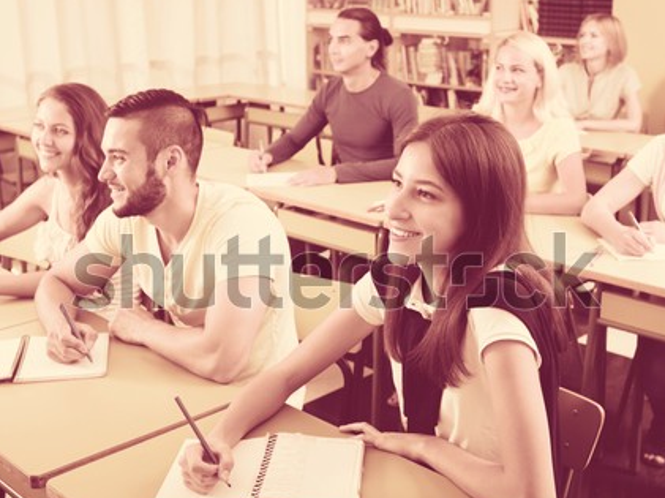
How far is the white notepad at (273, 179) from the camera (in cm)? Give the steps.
Edges: (246, 180), (291, 179)
Physical span ≈ 18.7 cm
Span in the image = √((291 - 246)² + (180 - 179)²) = 45 px
Focal length ≈ 920 px
Distance from the camera = focal length × physical span / span in the image = 920 × 18.7 / 45 = 382.3 cm
